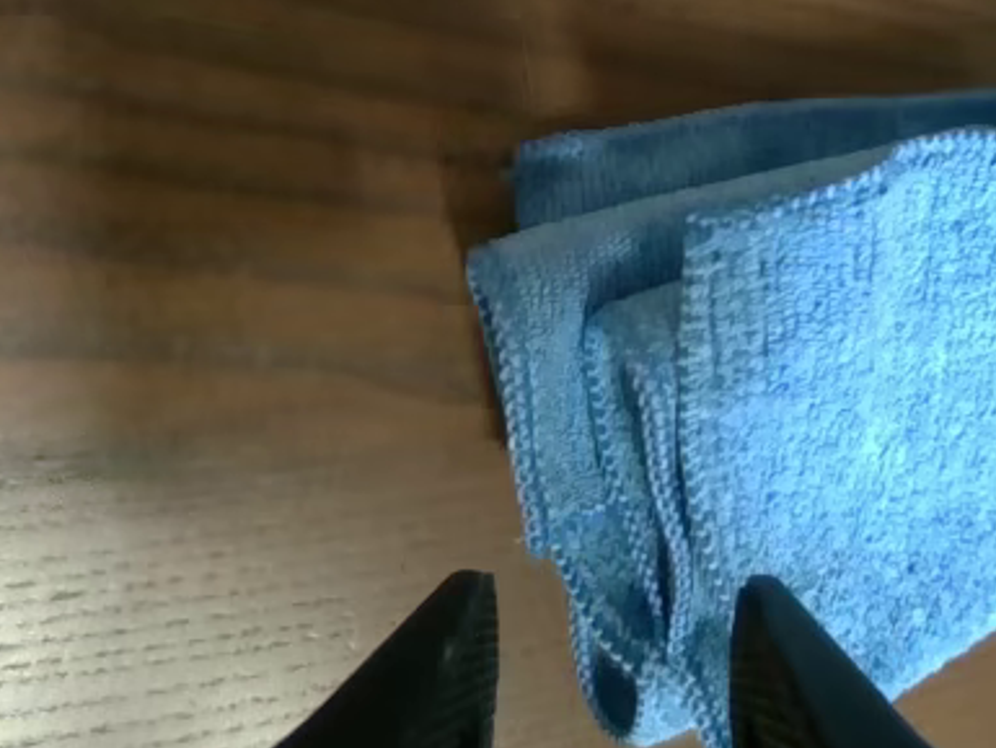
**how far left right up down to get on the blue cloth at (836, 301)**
Right 3.7 centimeters; up 1.5 centimeters.

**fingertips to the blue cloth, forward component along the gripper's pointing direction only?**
5.1 centimeters.

